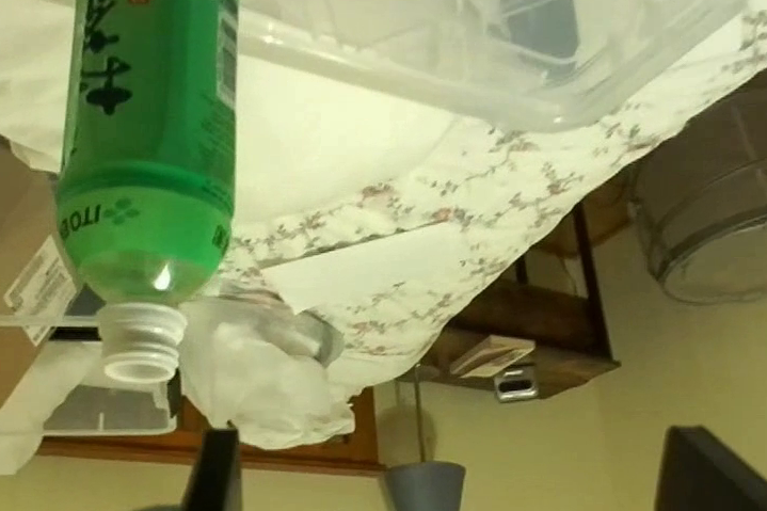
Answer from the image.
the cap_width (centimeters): 2.6
